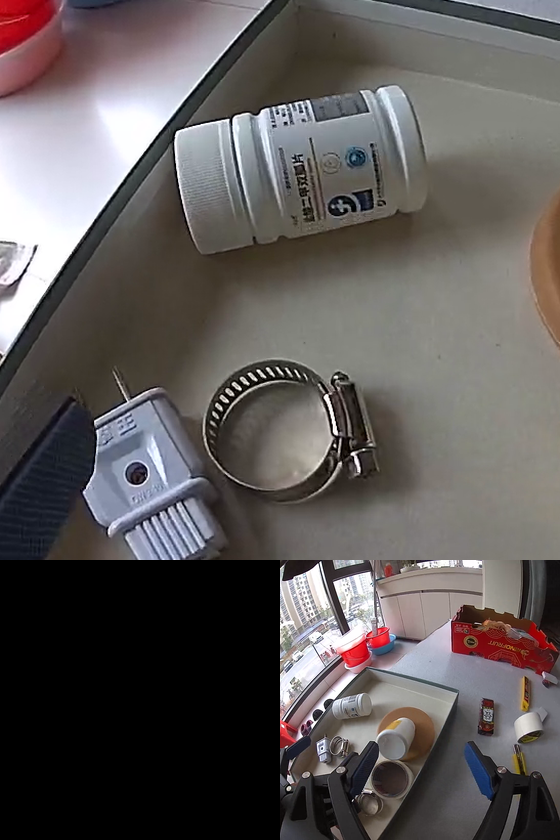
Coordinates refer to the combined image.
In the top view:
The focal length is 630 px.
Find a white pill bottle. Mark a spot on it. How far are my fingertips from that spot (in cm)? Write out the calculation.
Where the fingertips would meet: at (355, 386), depth ≈ 13.1 cm
White pill bottle: at (302, 169), depth ≈ 16.9 cm
Ahead = object depth − fingertip depth = 16.9 − 13.1 = 3.8 cm
Right of the fingertips ≈ -1.5 cm
Down from the fingertips ≈ -4.9 cm
Straight-line distance = √(ahead² + right² + down²) = √(3.8² + (-1.5)² + (-4.9)²) = 6.4 cm
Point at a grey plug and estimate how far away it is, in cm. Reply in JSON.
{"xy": [154, 486], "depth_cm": 13.0}
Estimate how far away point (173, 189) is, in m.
0.185
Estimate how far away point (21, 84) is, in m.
1.121
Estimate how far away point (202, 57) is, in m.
1.162
